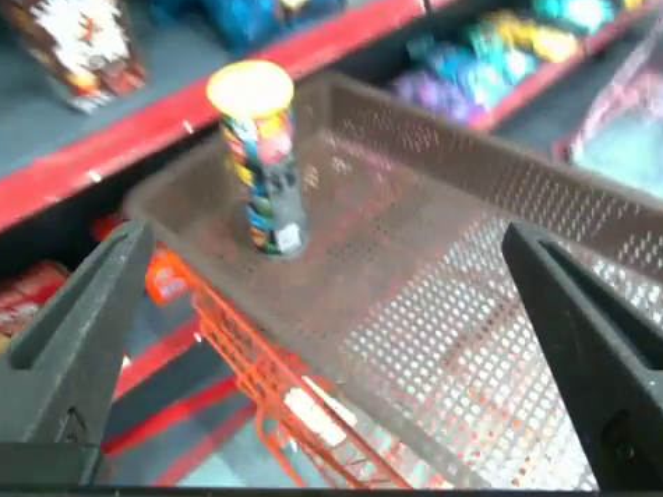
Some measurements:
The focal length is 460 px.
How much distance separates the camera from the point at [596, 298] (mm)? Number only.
99
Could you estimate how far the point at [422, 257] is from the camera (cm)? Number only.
53.4
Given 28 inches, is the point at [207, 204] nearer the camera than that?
Yes
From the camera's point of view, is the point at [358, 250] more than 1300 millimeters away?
No
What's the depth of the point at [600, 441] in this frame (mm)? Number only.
88
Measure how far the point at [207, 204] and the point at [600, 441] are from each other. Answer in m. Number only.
0.511
